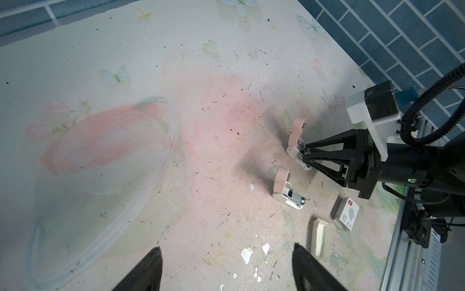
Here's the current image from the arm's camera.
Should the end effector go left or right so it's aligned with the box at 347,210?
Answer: right
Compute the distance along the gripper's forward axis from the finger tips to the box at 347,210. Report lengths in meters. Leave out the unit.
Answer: 0.180
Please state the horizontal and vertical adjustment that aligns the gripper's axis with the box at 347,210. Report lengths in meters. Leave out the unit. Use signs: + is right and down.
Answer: [0.242, 0.143]
